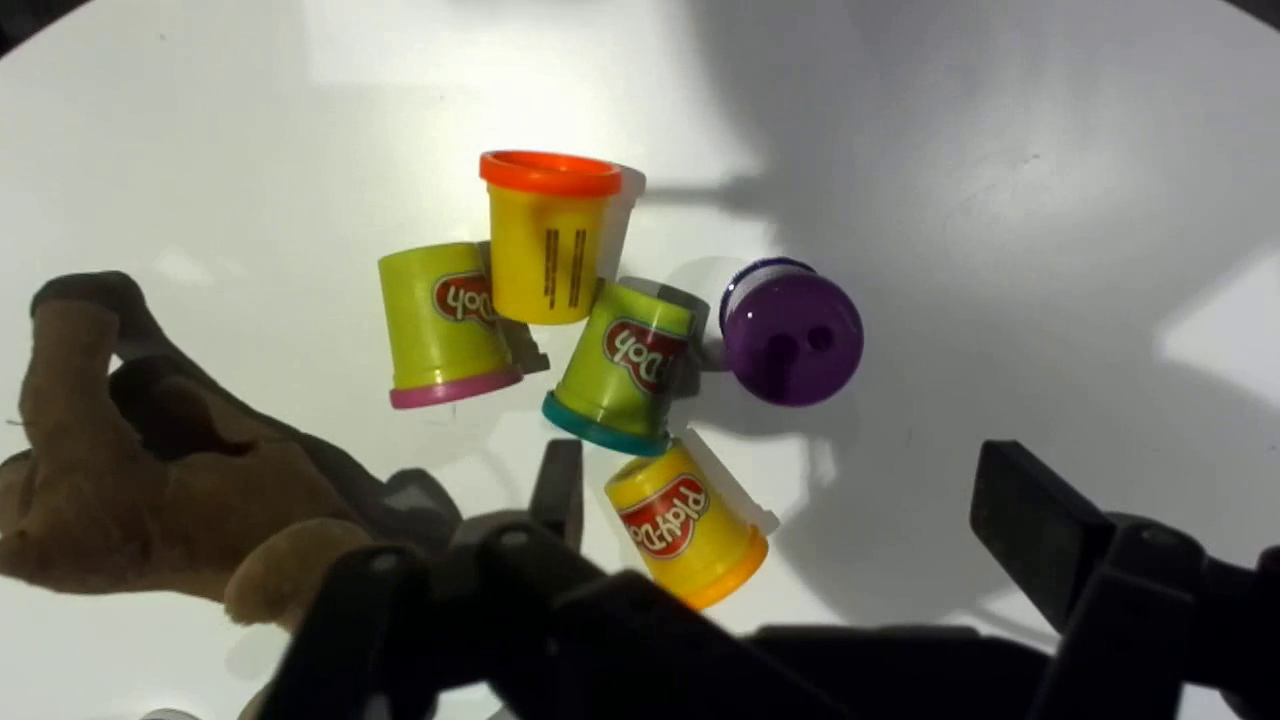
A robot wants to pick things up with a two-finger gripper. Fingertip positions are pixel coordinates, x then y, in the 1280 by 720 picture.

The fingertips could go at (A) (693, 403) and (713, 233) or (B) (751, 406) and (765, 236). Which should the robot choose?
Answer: B

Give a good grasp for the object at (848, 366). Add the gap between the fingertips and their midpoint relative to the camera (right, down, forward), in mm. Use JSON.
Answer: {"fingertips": [[707, 374], [864, 273]], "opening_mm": 68, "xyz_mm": [52, -15, 271]}

